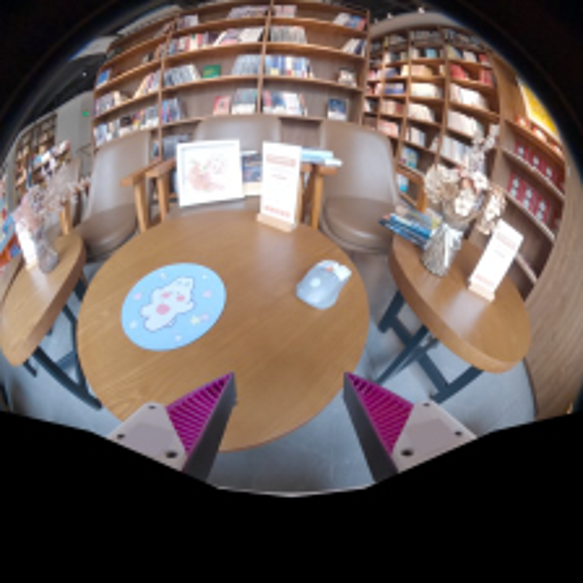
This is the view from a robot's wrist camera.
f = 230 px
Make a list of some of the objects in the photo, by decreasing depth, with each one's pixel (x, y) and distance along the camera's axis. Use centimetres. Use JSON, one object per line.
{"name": "book", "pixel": [337, 108], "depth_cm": 147.4}
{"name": "brown leather chair", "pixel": [355, 199], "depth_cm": 106.7}
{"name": "book", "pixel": [251, 162], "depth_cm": 90.6}
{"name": "brown leather chair", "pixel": [251, 131], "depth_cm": 90.1}
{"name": "white picture frame", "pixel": [206, 173], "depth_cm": 83.0}
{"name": "glass vase", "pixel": [438, 256], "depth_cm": 47.0}
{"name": "white sign with wooden base", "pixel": [282, 165], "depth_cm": 46.7}
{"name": "blue computer mouse", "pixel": [321, 284], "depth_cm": 37.4}
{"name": "round blue mouse pad", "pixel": [178, 303], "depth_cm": 35.8}

